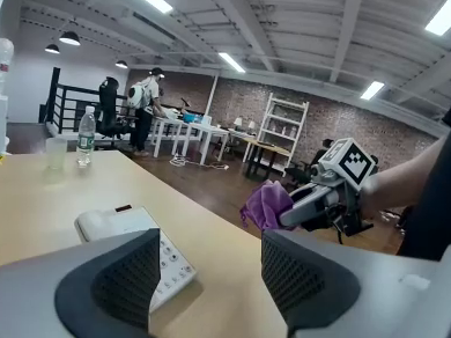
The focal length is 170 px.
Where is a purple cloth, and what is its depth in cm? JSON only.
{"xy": [268, 200], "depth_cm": 27.3}
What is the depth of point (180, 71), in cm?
556.7
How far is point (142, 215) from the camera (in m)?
0.369
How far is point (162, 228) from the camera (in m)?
0.432
